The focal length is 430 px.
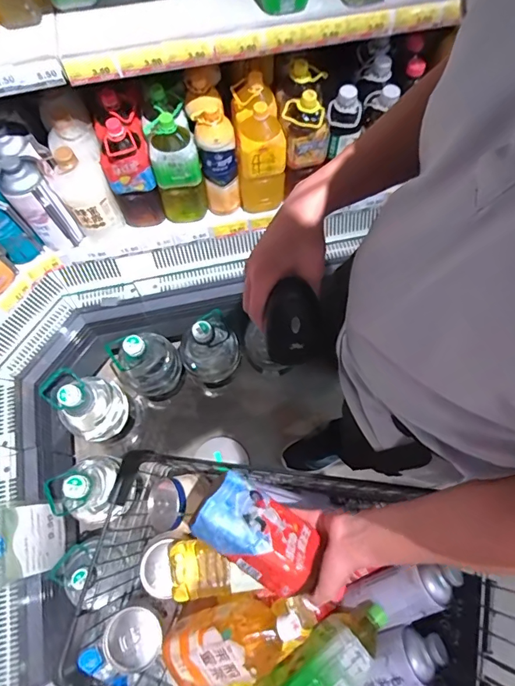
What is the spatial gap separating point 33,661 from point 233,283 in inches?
38.21

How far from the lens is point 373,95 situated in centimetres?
100.5

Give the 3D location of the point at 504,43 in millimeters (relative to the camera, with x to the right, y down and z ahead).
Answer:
(130, -157, 227)

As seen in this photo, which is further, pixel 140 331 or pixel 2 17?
pixel 140 331

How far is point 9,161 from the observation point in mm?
946

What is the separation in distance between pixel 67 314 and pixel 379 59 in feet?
3.355

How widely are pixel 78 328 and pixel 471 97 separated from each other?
1.111 metres

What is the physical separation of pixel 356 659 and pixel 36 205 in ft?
3.521

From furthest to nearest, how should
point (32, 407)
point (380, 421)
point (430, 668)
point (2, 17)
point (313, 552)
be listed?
point (32, 407) > point (2, 17) > point (430, 668) > point (313, 552) > point (380, 421)

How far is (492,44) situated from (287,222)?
0.719 ft

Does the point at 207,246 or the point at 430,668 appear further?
the point at 207,246

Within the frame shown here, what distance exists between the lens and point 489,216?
244 mm

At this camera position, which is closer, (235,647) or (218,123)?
(235,647)

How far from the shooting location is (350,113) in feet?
3.283

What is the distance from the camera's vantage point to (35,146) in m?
1.028

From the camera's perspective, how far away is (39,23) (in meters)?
0.850

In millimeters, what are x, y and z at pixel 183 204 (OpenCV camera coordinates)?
(-195, -366, 1146)

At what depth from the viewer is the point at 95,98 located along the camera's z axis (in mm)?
1129

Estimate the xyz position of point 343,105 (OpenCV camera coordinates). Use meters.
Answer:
(0.196, -0.542, 0.991)

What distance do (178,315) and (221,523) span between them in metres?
0.779

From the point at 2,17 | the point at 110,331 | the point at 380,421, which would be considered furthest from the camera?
the point at 110,331

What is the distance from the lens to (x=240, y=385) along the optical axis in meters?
1.534

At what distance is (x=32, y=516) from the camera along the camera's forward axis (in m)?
0.990
